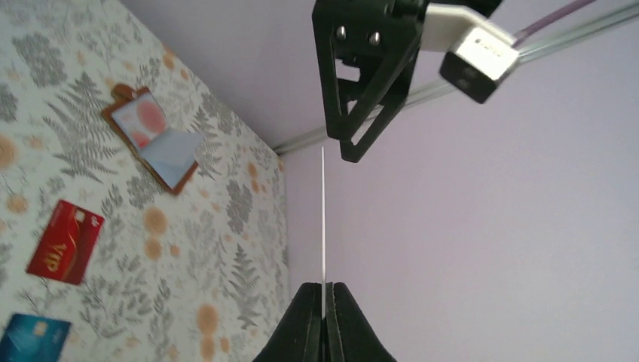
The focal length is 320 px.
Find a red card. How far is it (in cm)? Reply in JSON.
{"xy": [69, 237], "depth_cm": 35.5}
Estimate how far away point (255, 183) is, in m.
0.767
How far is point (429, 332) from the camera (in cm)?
58.9
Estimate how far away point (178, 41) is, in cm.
64.9
